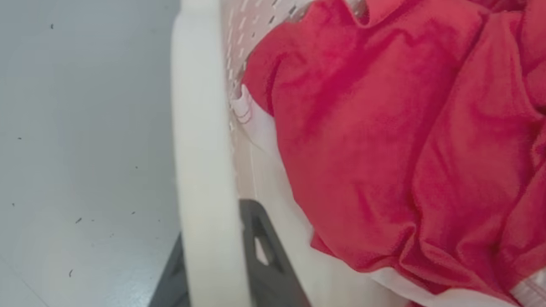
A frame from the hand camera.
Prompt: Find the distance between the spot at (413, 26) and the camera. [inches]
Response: In camera coordinates, the spot at (413, 26) has a depth of 8.5 in.

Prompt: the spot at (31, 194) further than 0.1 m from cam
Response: yes

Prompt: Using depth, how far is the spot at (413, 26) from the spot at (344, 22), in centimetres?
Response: The distance separating the spot at (413, 26) and the spot at (344, 22) is roughly 3.4 cm.

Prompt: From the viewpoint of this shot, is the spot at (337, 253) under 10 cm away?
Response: no

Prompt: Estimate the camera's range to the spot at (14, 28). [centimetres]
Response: The distance from the camera to the spot at (14, 28) is 21.2 cm.

